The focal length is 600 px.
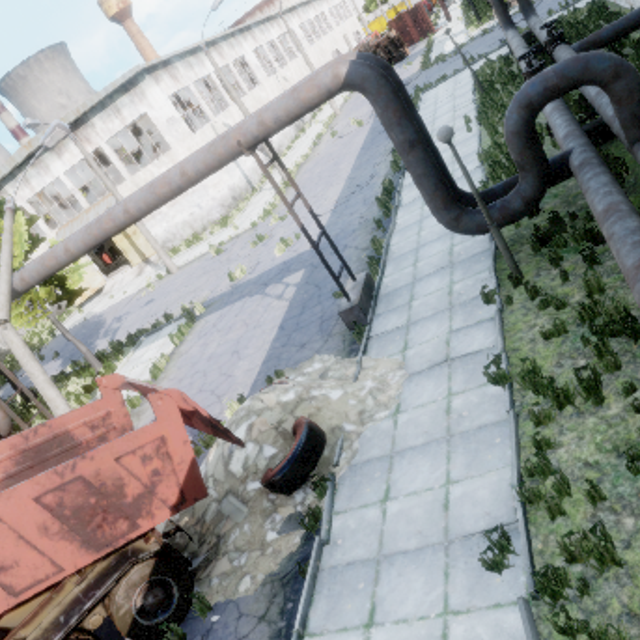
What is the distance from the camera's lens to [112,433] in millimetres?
11366

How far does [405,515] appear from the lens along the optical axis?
8.58 metres

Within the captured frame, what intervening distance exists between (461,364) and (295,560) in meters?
4.46

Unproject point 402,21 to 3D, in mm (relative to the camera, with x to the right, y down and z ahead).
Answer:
(8083, -29911, 59989)

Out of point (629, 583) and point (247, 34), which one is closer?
point (629, 583)

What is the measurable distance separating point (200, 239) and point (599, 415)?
104 feet

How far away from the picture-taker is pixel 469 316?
1207 centimetres

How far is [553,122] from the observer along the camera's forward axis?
14810 millimetres

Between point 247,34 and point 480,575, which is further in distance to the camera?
point 247,34

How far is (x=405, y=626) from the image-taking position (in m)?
7.14

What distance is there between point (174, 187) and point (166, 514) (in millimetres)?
7555

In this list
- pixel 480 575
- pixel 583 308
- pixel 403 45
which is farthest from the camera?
pixel 403 45

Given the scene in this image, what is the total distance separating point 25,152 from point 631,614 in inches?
1610

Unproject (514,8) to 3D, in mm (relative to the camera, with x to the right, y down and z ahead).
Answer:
(13516, -21901, 42406)

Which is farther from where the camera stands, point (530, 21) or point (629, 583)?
point (530, 21)

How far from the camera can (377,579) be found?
7.93 m

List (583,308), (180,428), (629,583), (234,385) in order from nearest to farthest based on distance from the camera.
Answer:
(629,583), (180,428), (583,308), (234,385)

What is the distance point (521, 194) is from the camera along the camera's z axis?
39.9ft

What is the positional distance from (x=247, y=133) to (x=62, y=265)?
6421 millimetres

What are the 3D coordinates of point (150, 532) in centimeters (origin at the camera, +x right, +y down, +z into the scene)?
(-261, 324, 902)

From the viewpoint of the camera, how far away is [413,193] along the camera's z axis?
2060 centimetres

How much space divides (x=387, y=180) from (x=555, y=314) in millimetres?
13491

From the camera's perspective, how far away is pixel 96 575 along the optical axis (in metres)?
8.88
